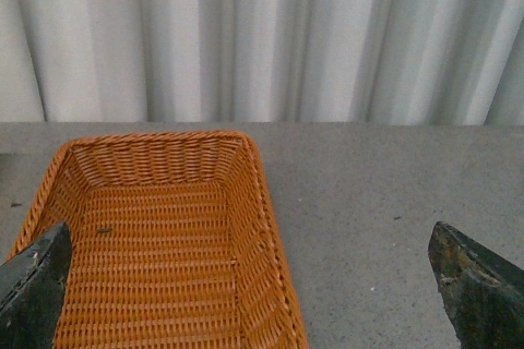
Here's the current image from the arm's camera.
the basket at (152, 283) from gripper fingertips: 34.8 centimeters
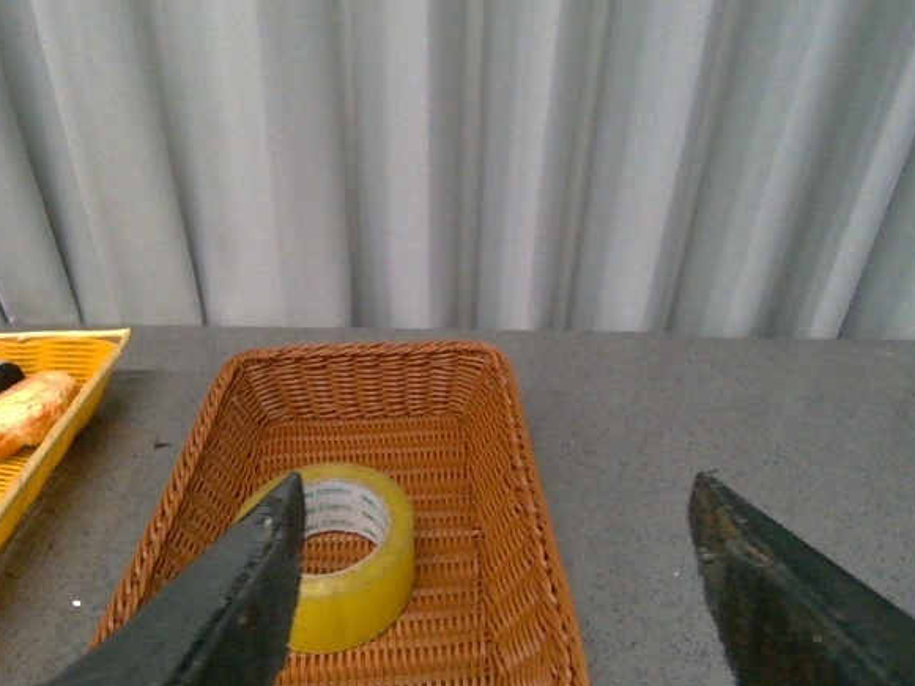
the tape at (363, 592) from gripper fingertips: 27.1 centimeters
